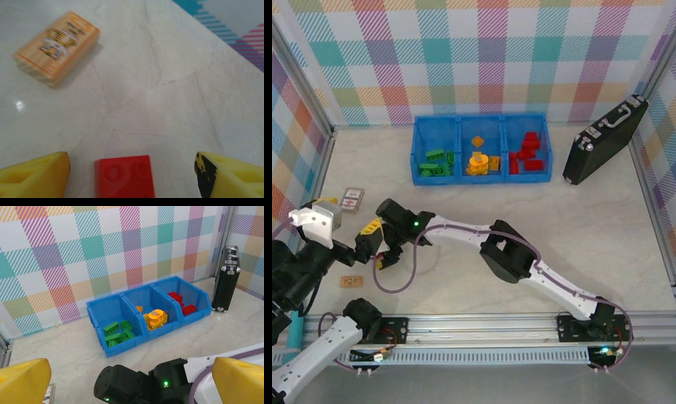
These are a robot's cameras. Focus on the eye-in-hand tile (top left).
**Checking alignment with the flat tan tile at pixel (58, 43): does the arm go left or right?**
left

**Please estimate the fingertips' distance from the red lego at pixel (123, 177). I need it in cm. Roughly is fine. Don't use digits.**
one centimetre

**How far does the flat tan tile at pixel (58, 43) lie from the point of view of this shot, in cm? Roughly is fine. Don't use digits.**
twelve centimetres

